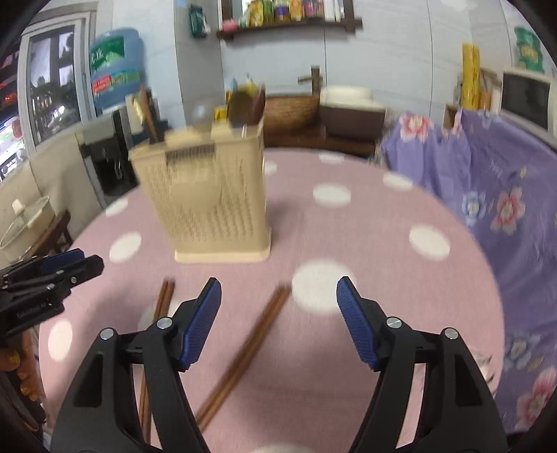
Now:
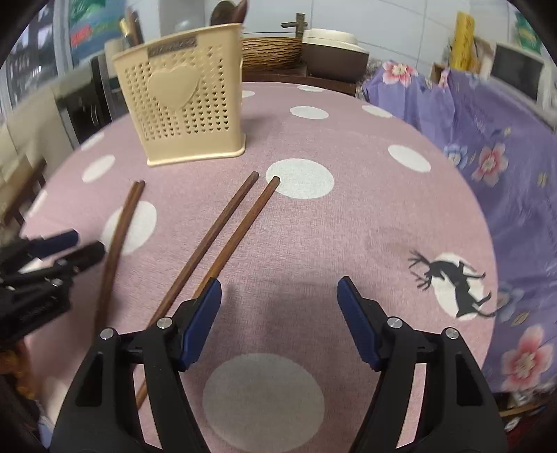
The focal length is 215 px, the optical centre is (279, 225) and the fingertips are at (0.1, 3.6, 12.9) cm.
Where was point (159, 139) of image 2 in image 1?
[185, 239]
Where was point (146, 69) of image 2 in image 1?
[166, 170]
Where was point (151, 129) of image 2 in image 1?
[177, 228]
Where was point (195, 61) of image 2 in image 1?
[216, 169]
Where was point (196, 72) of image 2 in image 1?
[218, 180]
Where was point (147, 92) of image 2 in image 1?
[169, 194]
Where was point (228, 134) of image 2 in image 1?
[253, 240]
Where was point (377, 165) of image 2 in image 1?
[398, 259]
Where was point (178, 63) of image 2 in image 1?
[198, 169]
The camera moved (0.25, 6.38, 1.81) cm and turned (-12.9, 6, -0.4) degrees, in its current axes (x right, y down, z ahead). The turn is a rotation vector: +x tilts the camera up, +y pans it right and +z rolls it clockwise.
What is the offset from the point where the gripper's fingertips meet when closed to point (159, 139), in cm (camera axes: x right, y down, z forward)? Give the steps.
Same point in image 1: (185, 239)
Lens distortion: too large to triangulate
Depth ~ 21.1 cm
Right of the camera ~ -14.2 cm
Down from the camera ~ -10.1 cm
Offset = (right, down, depth) - fingertips = (-14.2, -10.1, 21.1) - (0.1, 3.6, 12.9) = (-14.3, -13.7, 8.2) cm
If I closed now, would that point be between the fingertips? no
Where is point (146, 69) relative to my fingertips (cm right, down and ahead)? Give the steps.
Same point in image 1: (166, 170)
Lens distortion: too large to triangulate
Depth ~ 14.0 cm
Right of the camera ~ -13.3 cm
Down from the camera ~ -15.5 cm
Offset = (right, down, depth) - fingertips = (-13.3, -15.5, 14.0) - (0.1, 3.6, 12.9) = (-13.4, -19.1, 1.1) cm
If I closed now, would that point be between the fingertips? no
